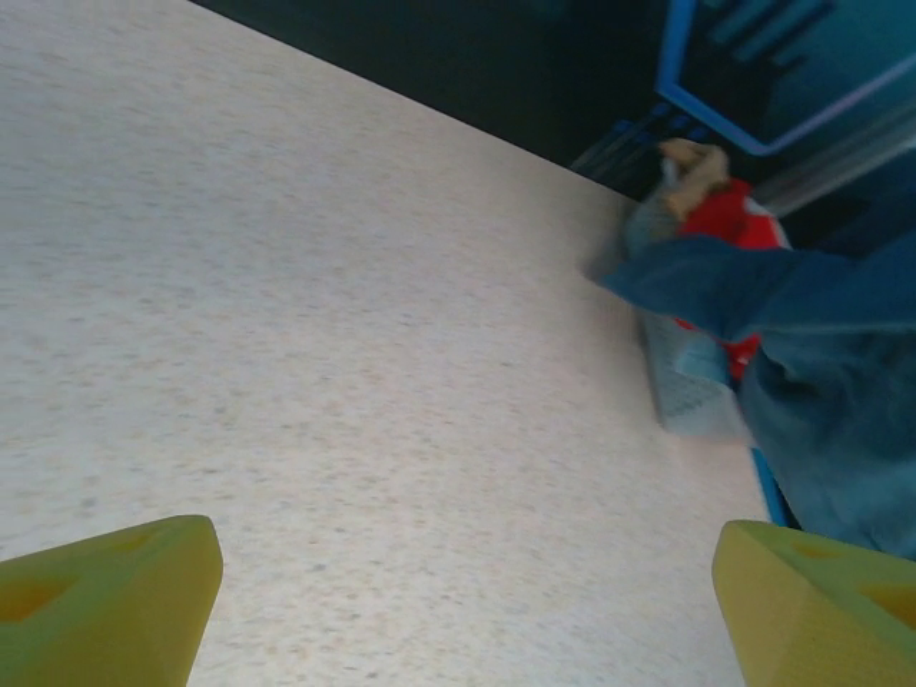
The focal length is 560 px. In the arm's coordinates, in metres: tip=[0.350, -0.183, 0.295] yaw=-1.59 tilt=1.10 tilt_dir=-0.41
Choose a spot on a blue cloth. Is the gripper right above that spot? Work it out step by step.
Blue cloth: pixel (827, 387)
Where the gripper would land: (149, 609)
Gap right in the image ≈ 0.399 m
Gap up in the image ≈ 0.161 m
Image right, in the arm's axes = (cos(yaw), sin(yaw)) = (cos(-1.59), sin(-1.59)) = (-0.019, -1.000)
Image up, in the arm's axes = (-sin(yaw), cos(yaw)) = (1.000, -0.019)
Move = gap right · image right + gap up · image up = 0.399 · (-0.019, -1.000) + 0.161 · (1.000, -0.019) = (0.153, -0.402) m
New position = tip + move = (0.350, -0.183) + (0.153, -0.402) = (0.503, -0.585) m
Distance to move = √(0.153² + (-0.402)²) = 0.430 m
Lined up (within 0.02 m)? 0.430 ≥ 0.02, so no
